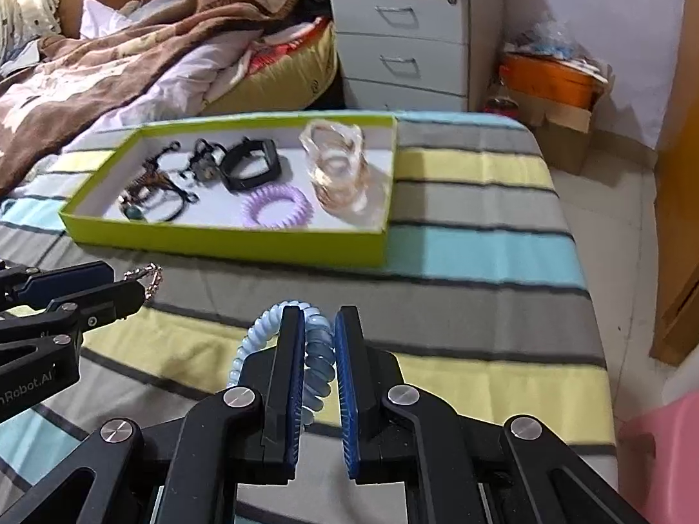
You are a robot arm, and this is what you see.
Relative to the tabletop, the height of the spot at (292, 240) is 2.4 cm.
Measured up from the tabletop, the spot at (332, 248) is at 1.8 cm.
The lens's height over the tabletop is 19.0 cm.
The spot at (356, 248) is 1.9 cm above the tabletop.
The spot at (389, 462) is 11.2 cm above the tabletop.
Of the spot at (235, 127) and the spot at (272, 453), the spot at (272, 453) is higher.
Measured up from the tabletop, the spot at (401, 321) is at 0.0 cm.
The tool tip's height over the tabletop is 7.9 cm.
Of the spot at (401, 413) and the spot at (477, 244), the spot at (401, 413) is higher.
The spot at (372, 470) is 11.0 cm above the tabletop.
